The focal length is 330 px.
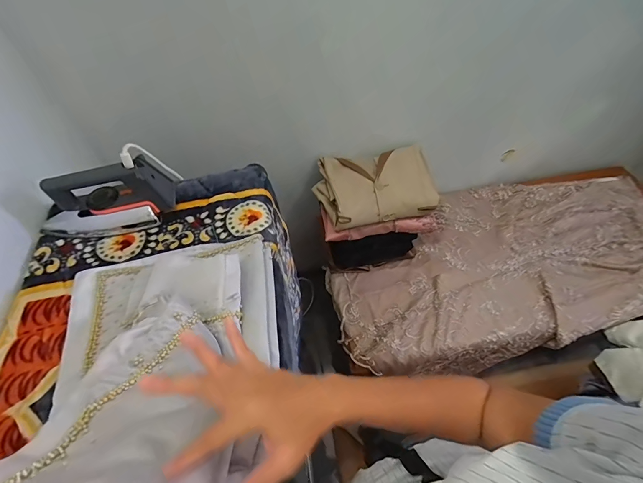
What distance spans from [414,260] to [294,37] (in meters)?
0.703

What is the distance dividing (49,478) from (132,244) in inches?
14.50

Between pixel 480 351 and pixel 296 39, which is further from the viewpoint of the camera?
pixel 480 351

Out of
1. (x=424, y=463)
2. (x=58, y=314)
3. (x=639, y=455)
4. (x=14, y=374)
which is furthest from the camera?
(x=58, y=314)

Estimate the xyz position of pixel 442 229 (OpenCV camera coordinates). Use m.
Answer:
(0.406, -0.038, 1.088)

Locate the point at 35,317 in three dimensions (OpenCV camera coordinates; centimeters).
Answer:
(-41.9, 11.2, 47.7)

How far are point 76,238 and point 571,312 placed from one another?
3.921ft

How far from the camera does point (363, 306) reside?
0.937 metres

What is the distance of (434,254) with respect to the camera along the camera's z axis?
103.6 centimetres

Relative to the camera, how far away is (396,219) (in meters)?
0.898

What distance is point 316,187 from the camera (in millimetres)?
956

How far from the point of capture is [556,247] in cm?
102.9

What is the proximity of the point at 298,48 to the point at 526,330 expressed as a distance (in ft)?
3.126

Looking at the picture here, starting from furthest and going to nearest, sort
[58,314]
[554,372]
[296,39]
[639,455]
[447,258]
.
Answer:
[554,372], [447,258], [296,39], [58,314], [639,455]

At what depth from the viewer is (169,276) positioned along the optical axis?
467 millimetres

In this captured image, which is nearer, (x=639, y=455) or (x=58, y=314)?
(x=639, y=455)

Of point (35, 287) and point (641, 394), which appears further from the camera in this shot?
point (641, 394)

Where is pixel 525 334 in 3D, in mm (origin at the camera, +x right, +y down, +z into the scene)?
(563, 256, 898)

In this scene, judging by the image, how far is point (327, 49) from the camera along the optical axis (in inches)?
28.14

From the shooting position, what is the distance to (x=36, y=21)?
79.8cm

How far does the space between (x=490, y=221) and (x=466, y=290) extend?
29.1 centimetres

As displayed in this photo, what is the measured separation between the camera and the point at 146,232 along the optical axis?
0.564 meters

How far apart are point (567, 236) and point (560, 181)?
9.35 inches
